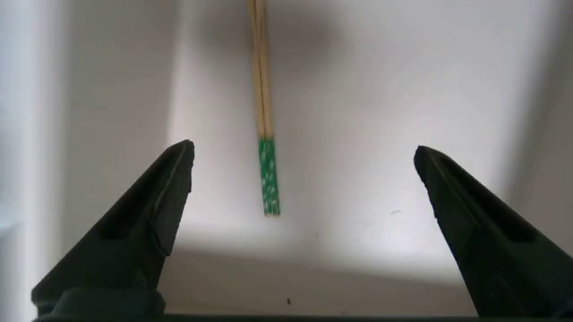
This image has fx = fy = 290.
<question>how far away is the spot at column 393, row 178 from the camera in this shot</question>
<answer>Approx. 284 mm.</answer>
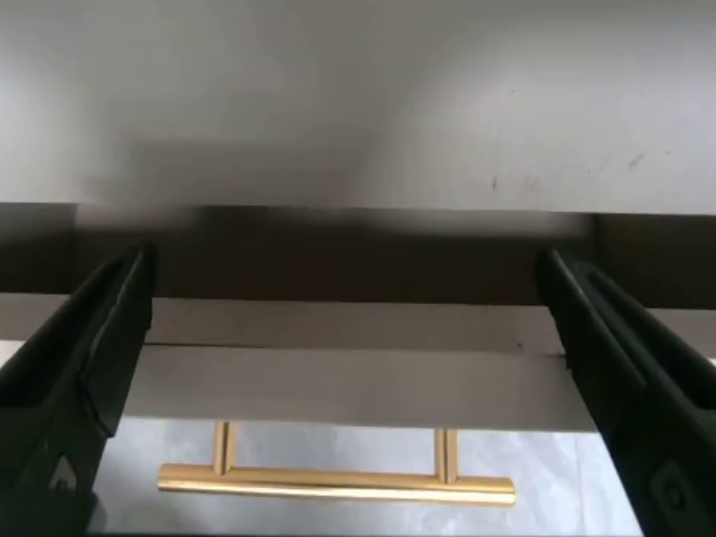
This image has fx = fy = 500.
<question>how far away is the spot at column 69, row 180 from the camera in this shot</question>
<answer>Approx. 121 mm.</answer>
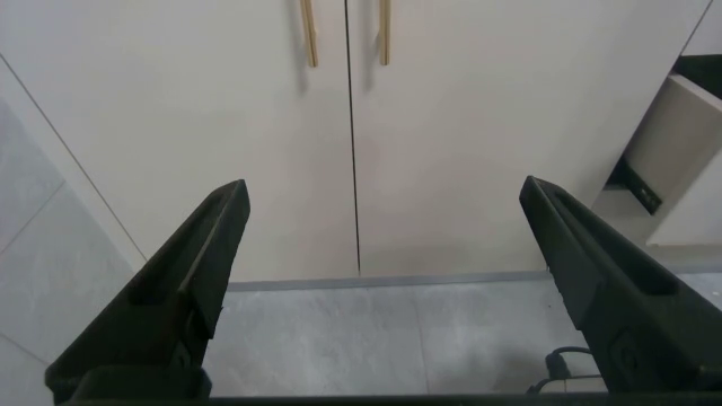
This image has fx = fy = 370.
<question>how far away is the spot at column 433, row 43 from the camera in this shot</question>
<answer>Approx. 448 mm.</answer>
